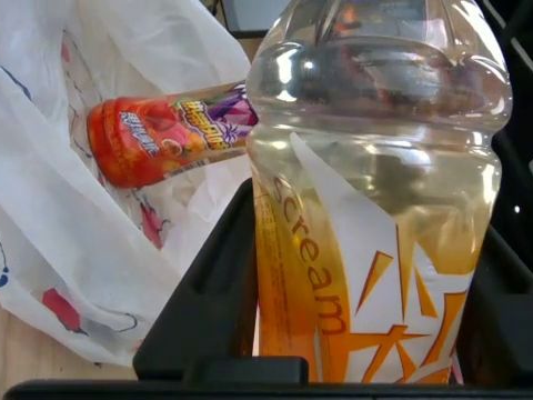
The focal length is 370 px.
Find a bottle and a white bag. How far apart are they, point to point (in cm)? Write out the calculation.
Bottle: pixel (161, 135), depth ≈ 24.4 cm
White bag: pixel (64, 53), depth ≈ 23.8 cm
Gap across the image ≈ 8.1 cm
Depth gap = 24.4 - 23.8 = 0.6 cm
Straight-line distance = √(gap across the image² + depth gap²) = √(8.1² + 0.6²) = 8.1 cm
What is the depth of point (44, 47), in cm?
21.1
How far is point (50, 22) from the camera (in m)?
0.225
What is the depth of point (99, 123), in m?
0.245
